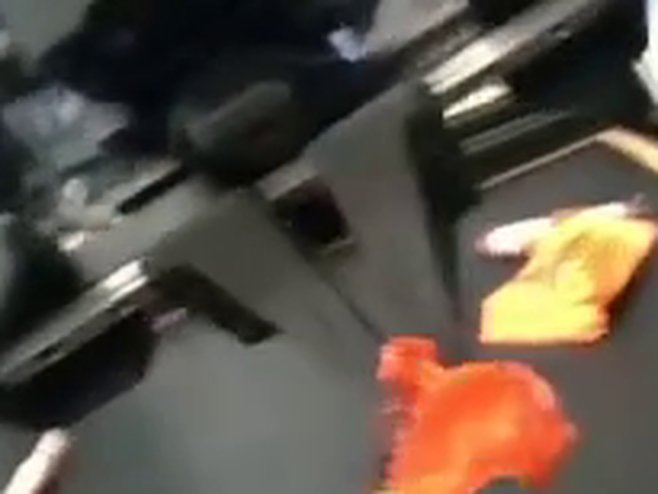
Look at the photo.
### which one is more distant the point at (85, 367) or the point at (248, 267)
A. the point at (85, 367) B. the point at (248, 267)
A. the point at (85, 367)

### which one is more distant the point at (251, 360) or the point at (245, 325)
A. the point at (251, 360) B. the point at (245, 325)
A. the point at (251, 360)

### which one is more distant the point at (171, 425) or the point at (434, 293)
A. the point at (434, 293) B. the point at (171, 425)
B. the point at (171, 425)

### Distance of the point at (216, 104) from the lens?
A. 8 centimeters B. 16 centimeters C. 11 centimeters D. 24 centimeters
D. 24 centimeters

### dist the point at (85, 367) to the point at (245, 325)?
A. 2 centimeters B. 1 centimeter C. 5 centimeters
C. 5 centimeters

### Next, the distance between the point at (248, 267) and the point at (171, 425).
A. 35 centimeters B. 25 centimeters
B. 25 centimeters

